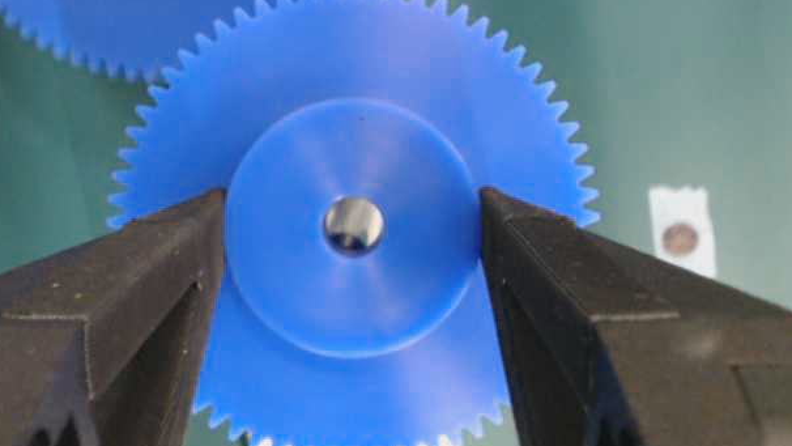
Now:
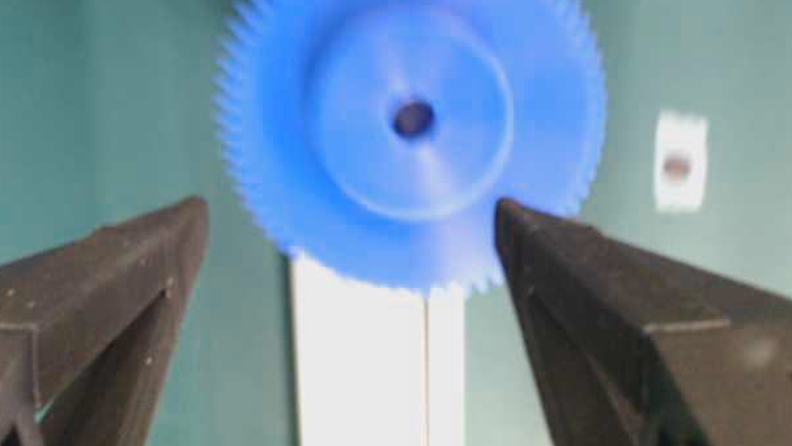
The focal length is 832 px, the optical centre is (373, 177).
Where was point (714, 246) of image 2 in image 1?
out of view
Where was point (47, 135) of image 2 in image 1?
out of view
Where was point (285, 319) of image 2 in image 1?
hidden
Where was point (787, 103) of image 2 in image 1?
out of view
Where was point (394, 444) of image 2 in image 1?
out of view
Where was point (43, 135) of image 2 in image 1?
out of view
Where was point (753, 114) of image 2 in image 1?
out of view
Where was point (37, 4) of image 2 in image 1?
out of view
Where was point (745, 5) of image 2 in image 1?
out of view
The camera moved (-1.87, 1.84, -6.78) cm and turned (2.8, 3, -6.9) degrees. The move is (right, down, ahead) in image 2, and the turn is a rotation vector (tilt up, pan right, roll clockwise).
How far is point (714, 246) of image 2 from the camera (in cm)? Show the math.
In image 1: out of view, so can't triangulate
Depth by eye ≈ 30.6 cm
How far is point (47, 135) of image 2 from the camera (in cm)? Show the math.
In image 1: out of view, so can't triangulate
Depth by eye ≈ 31.2 cm
